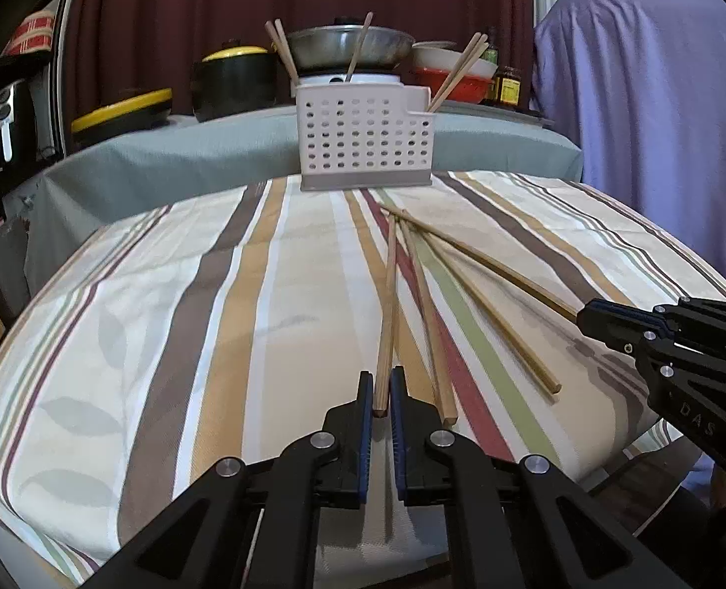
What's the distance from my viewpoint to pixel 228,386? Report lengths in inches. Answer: approx. 5.5 in
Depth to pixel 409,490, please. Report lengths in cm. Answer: approx. 6.0 cm
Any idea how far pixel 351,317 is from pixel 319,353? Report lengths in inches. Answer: approx. 1.3 in
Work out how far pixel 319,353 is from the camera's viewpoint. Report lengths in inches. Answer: approx. 6.2 in
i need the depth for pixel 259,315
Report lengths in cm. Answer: approx. 18.3 cm
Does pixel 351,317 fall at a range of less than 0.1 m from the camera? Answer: no
